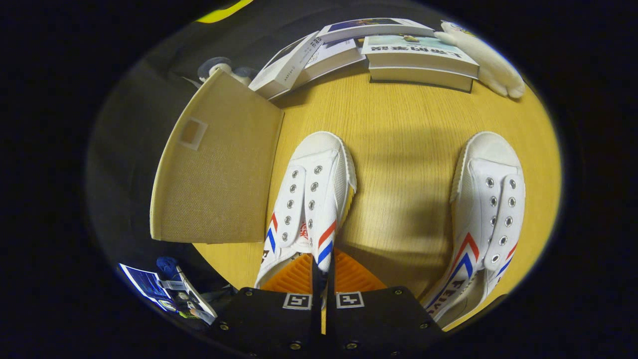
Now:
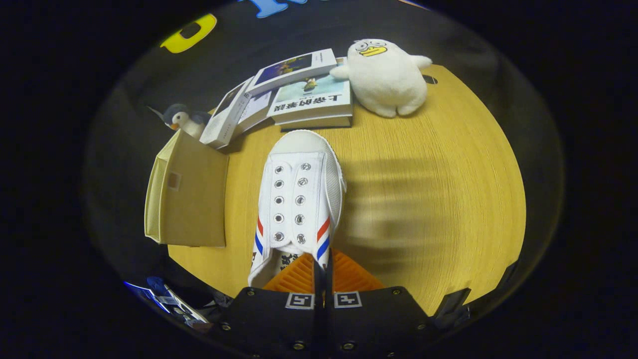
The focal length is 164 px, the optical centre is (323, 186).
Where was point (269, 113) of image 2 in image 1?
[364, 52]
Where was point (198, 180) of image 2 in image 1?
[234, 136]
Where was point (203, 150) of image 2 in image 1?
[248, 98]
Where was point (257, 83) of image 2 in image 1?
[330, 30]
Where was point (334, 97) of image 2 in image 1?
[455, 54]
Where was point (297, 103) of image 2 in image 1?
[407, 48]
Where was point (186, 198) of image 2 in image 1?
[208, 162]
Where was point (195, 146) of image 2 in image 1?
[237, 91]
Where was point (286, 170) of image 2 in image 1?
moved
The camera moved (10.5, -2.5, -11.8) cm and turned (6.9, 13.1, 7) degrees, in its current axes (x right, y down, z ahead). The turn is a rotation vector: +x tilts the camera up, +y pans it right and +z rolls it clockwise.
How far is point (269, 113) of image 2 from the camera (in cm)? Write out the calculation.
In image 1: (364, 52)
Lens distortion: too large to triangulate
Depth by eye ≈ 29.1 cm
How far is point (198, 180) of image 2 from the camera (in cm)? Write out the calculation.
In image 1: (234, 136)
Lens distortion: too large to triangulate
Depth by eye ≈ 28.6 cm
